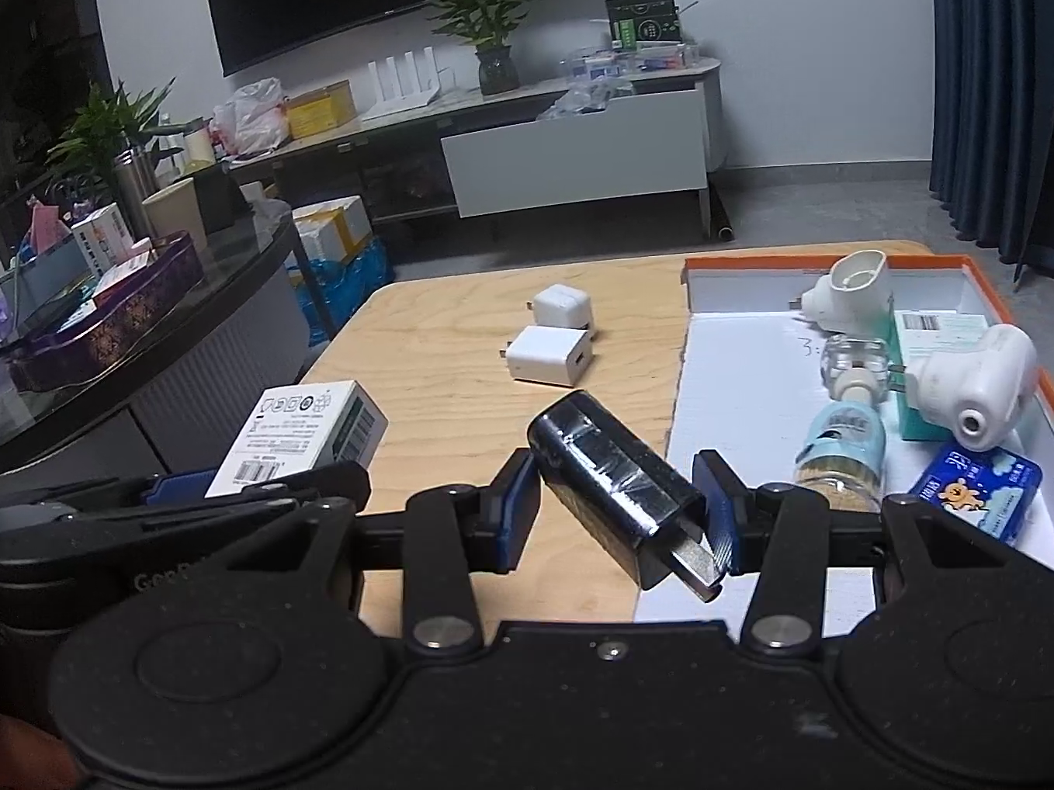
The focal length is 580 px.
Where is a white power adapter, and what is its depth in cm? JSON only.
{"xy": [546, 354], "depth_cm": 40.2}
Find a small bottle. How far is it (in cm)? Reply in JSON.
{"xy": [839, 462], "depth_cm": 25.2}
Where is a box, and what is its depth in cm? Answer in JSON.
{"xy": [299, 427], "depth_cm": 18.9}
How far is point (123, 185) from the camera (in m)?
0.628
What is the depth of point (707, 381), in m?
0.390
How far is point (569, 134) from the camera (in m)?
1.243
